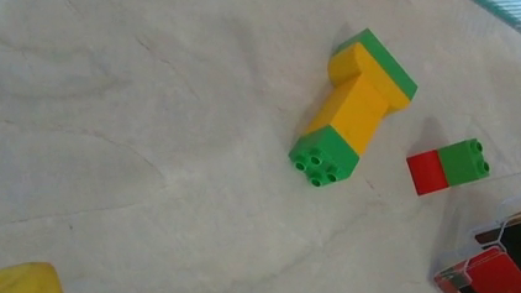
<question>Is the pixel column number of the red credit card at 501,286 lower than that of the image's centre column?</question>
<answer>no</answer>
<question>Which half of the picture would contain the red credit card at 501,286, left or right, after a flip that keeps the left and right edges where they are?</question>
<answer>right</answer>
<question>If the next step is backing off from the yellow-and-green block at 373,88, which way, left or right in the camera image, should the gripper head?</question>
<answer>left</answer>
